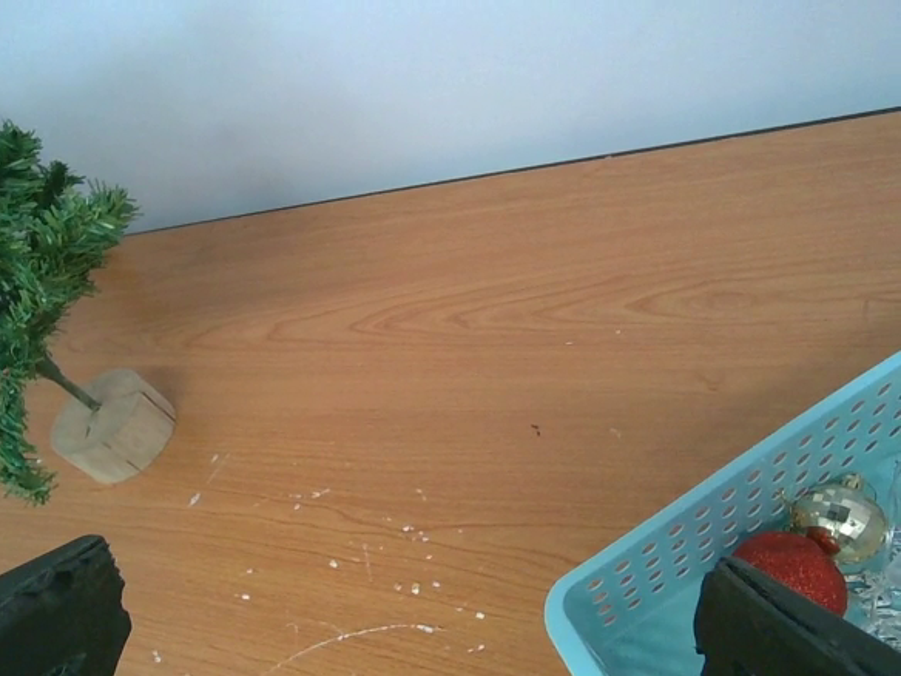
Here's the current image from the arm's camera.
The straight-line distance between the gripper tips and the basket at (620, 610) is 244 millimeters.
To line up with the tree at (11, 230), the gripper must shift left.
Measured from the fingertips, the red glitter ball at (793, 559) is 250 millimeters away.
Ignoring sideways offset, the tree at (11, 230) is ahead of the fingertips along the approach axis by 318 millimeters.
